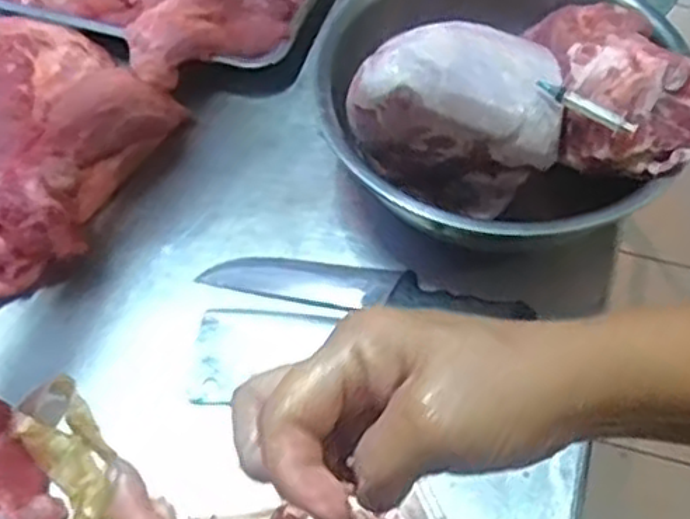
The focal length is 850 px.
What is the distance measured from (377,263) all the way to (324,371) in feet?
1.836

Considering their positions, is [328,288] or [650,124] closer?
[650,124]

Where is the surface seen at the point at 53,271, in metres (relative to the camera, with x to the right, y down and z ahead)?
(-0.269, 0.009, 0.843)

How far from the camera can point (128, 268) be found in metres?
0.852

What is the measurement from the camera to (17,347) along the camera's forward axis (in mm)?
809

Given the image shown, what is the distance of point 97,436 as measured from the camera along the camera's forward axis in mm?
752

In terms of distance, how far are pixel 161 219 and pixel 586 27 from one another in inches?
18.27

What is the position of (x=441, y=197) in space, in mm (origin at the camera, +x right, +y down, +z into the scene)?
(93, -60, 812)

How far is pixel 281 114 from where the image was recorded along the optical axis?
96.0 centimetres

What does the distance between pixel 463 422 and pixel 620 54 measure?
54.8 cm

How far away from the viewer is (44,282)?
32.99 inches

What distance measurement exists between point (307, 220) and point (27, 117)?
28.6cm

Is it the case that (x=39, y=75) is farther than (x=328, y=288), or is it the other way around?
(x=39, y=75)

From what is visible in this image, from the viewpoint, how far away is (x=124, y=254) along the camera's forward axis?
86.1cm

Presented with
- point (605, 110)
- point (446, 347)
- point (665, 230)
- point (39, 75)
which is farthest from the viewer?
point (665, 230)

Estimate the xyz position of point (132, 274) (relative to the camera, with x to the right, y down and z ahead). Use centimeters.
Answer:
(-20.0, 1.2, 84.9)

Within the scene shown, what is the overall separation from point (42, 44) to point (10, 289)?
0.287 meters

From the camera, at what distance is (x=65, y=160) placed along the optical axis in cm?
83.4

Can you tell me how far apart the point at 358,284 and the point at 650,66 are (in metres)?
0.331

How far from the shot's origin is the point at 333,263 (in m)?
0.856

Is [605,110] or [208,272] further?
[208,272]

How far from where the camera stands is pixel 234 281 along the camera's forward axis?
836mm

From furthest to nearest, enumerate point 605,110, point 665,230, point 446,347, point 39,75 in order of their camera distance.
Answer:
point 665,230 → point 39,75 → point 605,110 → point 446,347
